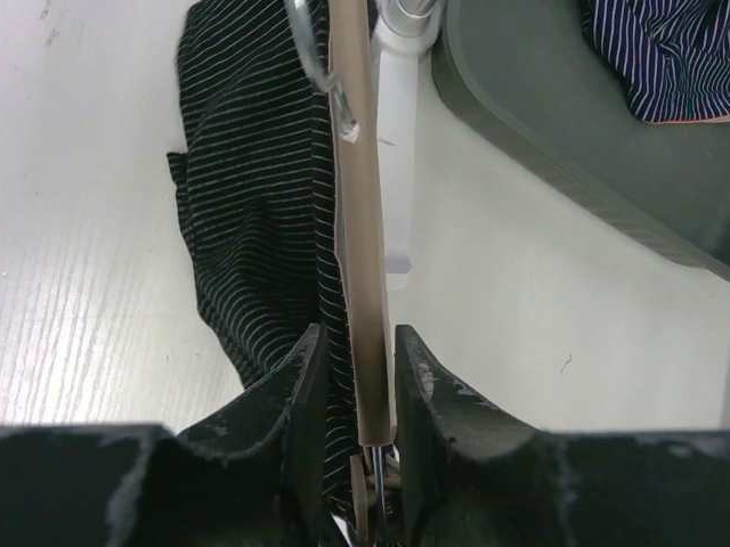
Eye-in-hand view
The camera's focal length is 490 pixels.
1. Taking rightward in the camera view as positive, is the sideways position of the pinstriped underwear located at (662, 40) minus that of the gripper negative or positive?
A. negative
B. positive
B
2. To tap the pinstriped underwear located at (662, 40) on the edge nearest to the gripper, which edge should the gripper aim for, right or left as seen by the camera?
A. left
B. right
A
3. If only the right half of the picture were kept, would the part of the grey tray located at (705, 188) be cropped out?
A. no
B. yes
A
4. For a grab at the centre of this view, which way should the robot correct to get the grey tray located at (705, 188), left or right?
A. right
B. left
A
